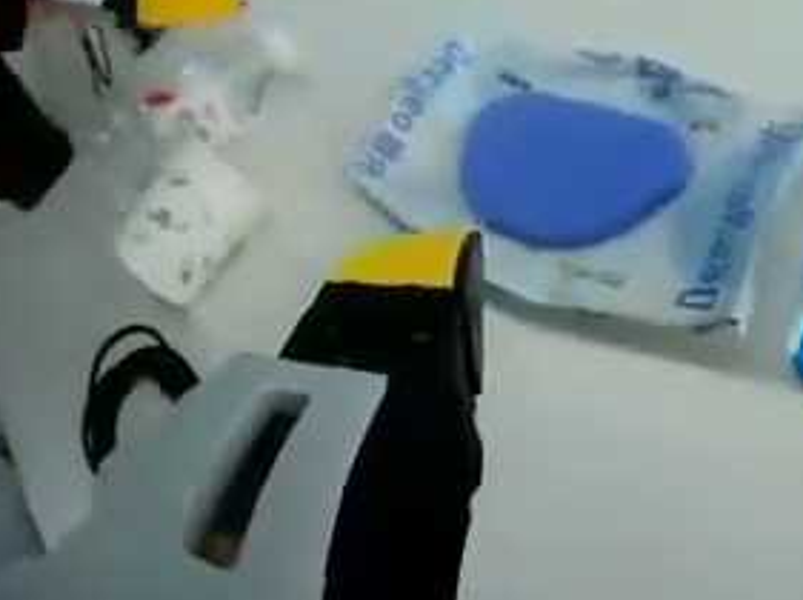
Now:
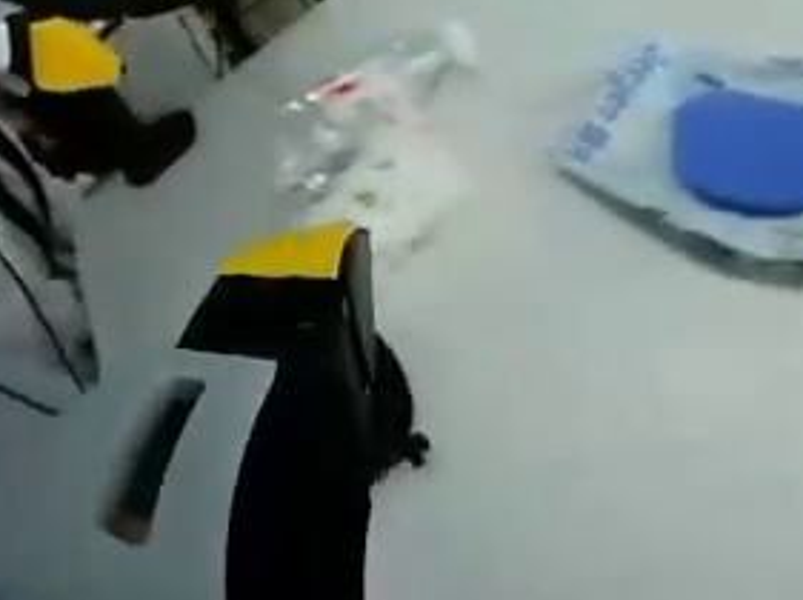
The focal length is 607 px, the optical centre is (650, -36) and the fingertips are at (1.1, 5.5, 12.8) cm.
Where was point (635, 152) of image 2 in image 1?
[428, 167]
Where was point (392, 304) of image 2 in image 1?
[203, 329]
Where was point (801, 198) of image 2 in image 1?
[592, 227]
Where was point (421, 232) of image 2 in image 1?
[225, 254]
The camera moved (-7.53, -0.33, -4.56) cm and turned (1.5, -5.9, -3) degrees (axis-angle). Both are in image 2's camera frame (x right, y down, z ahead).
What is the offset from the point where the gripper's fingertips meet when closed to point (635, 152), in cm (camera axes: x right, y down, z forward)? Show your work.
Match in image 1: (428, 167)
Lens distortion: too large to triangulate
Estimated depth ≈ 31.8 cm
Right of the camera ≈ -0.8 cm
Down from the camera ≈ 10.3 cm
From the fingertips = (right, down, depth) − fingertips = (-0.8, 10.3, 31.8) − (1.1, 5.5, 12.8) = (-1.9, 4.8, 19.0) cm
Is that point where the fingertips would close? no
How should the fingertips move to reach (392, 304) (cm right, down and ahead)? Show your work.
Match in image 1: (203, 329)
Lens distortion: too large to triangulate
Estimated depth ≈ 26.2 cm
Right of the camera ≈ -13.6 cm
Down from the camera ≈ 18.0 cm
From the fingertips = (right, down, depth) − fingertips = (-13.6, 18.0, 26.2) − (1.1, 5.5, 12.8) = (-14.7, 12.5, 13.4) cm
Is that point where the fingertips would close? no
